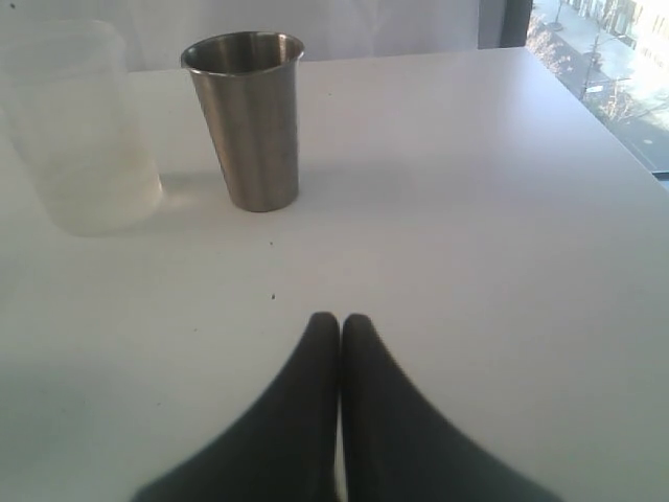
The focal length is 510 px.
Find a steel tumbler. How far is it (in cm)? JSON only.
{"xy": [247, 117], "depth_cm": 36.6}
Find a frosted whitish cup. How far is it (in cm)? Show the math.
Location: (77, 131)
Endpoints: (47, 23), (104, 232)
Apparent size = sqrt((104 - 47)^2 + (232 - 23)^2) = 217 px
Actual size: about 15.8 cm
Depth = focal length * actual size / apparent size = 510 * 15.8 / 217 = 37.1 cm
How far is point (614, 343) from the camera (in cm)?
29.9
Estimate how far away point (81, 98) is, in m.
0.359
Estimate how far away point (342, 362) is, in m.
0.099
